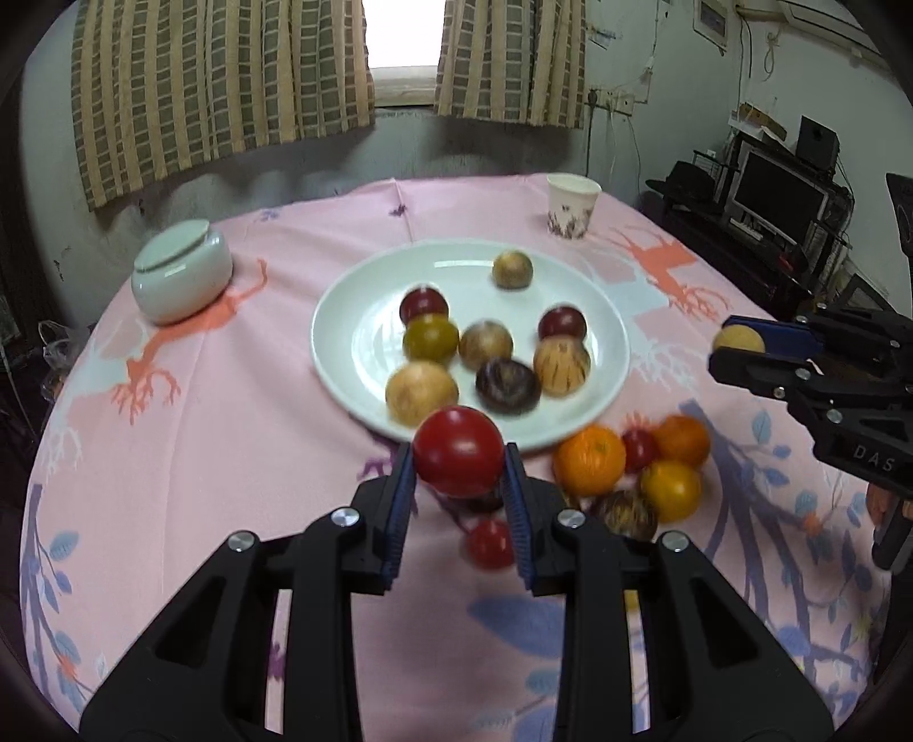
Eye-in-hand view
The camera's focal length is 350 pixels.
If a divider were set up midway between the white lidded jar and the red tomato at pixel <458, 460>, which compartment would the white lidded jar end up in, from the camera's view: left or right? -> Left.
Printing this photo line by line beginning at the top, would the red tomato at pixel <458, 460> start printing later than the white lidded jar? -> Yes.
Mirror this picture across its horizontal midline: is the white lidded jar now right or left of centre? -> Left.
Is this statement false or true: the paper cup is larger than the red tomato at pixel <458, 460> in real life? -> True.
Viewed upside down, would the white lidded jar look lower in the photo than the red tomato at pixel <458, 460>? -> Yes.
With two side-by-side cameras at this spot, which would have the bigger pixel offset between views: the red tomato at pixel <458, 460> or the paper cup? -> The red tomato.
